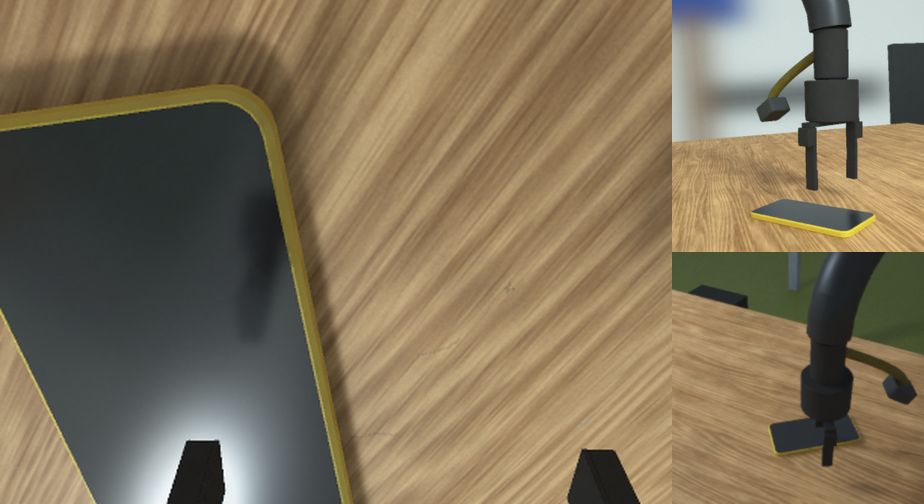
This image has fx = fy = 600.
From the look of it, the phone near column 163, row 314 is 0.143 m from the camera.
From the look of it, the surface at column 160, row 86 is 0.125 m from the camera.
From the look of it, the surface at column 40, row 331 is 0.146 m from the camera.
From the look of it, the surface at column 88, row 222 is 0.132 m from the camera.
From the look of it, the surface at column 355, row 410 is 0.166 m from the camera.
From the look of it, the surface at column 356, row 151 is 0.130 m from the camera.
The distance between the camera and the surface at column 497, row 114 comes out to 0.125 m.
